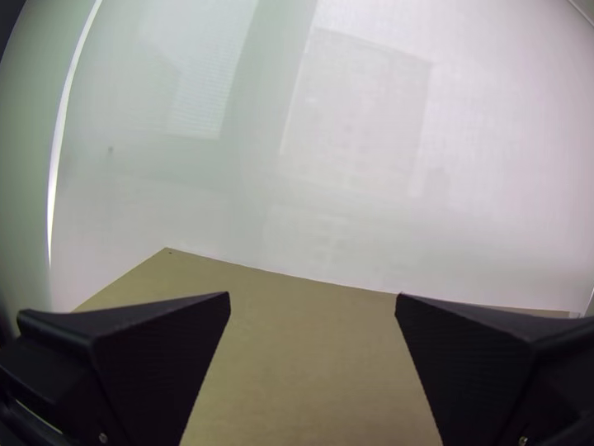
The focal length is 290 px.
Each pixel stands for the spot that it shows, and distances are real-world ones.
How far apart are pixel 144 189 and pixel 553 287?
1.170 meters

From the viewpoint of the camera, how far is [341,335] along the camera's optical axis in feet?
1.250

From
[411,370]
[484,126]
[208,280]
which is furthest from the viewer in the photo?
[484,126]

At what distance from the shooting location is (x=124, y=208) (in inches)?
22.16

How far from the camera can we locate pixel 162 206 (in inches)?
22.17

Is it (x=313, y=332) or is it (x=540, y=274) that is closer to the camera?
(x=313, y=332)

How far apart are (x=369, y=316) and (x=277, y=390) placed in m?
0.249

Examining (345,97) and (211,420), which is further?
(345,97)

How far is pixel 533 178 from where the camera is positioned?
0.553m

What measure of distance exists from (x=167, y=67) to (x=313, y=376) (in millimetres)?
620

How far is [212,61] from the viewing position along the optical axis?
1.640ft

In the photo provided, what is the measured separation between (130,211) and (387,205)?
560 mm

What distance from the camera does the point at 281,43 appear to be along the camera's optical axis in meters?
0.496

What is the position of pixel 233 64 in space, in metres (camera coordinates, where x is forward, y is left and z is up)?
(0.504, 0.131, 0.319)

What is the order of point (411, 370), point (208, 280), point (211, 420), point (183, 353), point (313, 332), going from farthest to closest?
1. point (208, 280)
2. point (313, 332)
3. point (411, 370)
4. point (211, 420)
5. point (183, 353)

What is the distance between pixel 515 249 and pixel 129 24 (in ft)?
3.679

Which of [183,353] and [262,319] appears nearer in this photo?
[183,353]

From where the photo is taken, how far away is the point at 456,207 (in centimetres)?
56.9

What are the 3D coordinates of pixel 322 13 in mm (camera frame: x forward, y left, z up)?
(480, -45, 441)

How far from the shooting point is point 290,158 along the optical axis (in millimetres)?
550

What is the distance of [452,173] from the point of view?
0.556 meters

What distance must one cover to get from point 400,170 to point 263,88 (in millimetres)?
323

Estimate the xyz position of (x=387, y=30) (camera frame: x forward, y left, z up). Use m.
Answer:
(0.489, -0.186, 0.415)
